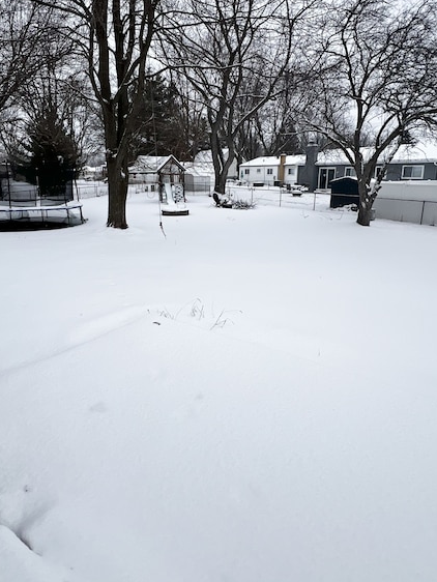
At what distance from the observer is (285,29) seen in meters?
15.6

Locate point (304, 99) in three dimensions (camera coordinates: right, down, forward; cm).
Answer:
(326, -733, 1425)

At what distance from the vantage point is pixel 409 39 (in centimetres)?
1189

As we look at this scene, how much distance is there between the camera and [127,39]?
10.1 meters

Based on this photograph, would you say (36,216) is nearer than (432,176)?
Yes

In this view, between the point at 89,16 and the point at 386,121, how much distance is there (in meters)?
10.5

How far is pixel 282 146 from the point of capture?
49.2 meters

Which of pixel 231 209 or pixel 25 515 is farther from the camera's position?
pixel 231 209

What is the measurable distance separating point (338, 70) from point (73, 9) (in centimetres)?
937

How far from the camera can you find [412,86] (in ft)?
40.5

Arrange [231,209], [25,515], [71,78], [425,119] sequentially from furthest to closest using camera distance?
[231,209]
[425,119]
[71,78]
[25,515]

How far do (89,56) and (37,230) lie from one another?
5.08m

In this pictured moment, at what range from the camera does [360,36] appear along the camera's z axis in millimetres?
12585

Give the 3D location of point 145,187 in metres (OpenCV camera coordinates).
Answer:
(-6.57, -9.35, 33.38)

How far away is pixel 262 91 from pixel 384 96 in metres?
5.29

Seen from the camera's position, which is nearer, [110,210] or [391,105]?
[110,210]

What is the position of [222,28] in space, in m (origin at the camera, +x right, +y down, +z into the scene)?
(0.13, -9.47, 12.95)

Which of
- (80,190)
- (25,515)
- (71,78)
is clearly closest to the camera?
(25,515)

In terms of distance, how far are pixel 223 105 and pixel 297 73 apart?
276 inches

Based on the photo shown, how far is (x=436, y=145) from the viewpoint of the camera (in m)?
28.1

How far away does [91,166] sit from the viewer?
157 feet

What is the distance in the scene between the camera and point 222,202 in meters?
19.4

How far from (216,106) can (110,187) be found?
14248 mm
